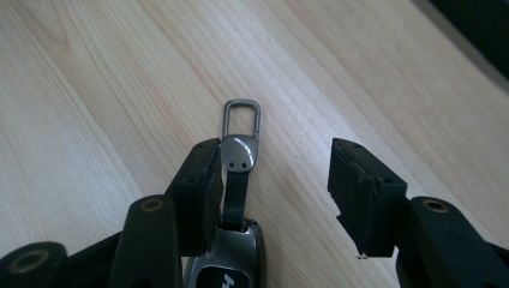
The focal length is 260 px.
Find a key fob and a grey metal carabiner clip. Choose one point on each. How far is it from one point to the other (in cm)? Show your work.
Key fob: at (231, 267), depth ≈ 12.6 cm
Grey metal carabiner clip: at (239, 145), depth ≈ 14.4 cm
Difference across the image ≈ 5.9 cm
Depth difference = 14.4 − 12.6 = 1.8 cm
Distance = √(difference across the image² + depth difference²) = √(5.9² + 1.8²) = 6.2 cm
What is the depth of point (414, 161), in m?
0.149
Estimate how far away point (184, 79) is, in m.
0.160
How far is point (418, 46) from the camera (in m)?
0.160
